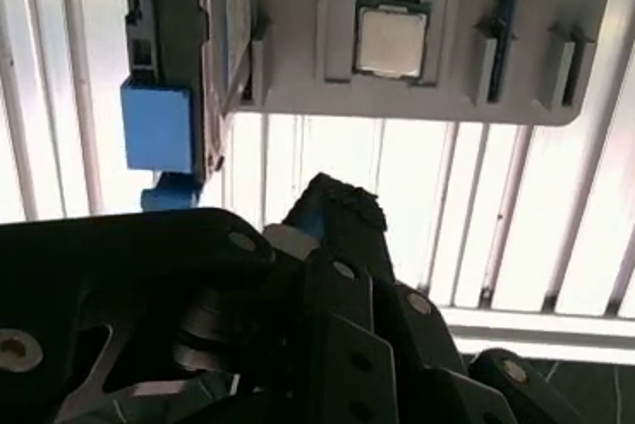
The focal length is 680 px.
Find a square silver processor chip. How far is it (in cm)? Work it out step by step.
Pixel: (390, 30)
Edges: (387, 76), (394, 6)
Size in pixels = √((394 − 387)² + (76 − 6)²) = 70 px
True size ≈ 3.3 cm
Distance = focal length × true size / size in pixels = 680 × 3.3 / 70 = 32.1 cm
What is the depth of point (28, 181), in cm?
39.9
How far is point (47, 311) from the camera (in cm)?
8.2
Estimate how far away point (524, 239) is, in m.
0.401
